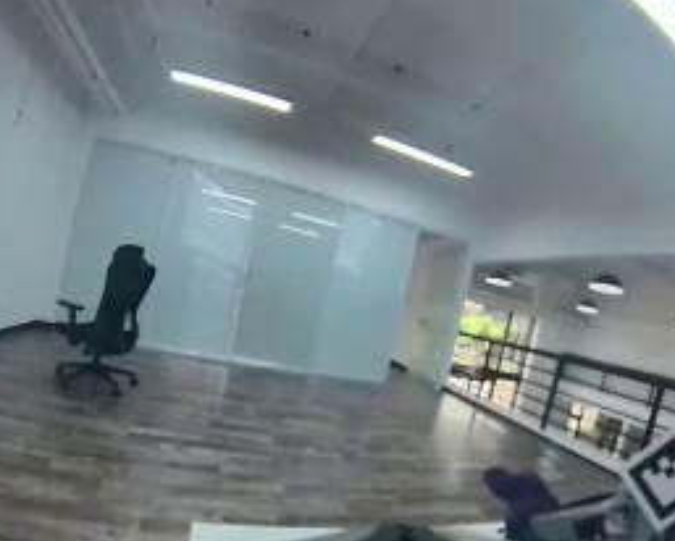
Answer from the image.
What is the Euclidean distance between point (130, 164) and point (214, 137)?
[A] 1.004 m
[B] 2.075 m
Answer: [A] 1.004 m
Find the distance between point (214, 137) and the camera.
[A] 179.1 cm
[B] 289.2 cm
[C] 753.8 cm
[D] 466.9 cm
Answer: [D] 466.9 cm
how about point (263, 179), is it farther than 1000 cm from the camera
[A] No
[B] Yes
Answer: [A] No
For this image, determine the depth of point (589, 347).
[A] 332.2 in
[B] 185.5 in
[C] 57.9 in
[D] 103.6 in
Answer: [B] 185.5 in
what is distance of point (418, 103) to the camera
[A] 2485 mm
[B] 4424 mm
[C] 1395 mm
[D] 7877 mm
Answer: [B] 4424 mm
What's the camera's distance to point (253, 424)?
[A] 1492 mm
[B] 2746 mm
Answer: [B] 2746 mm
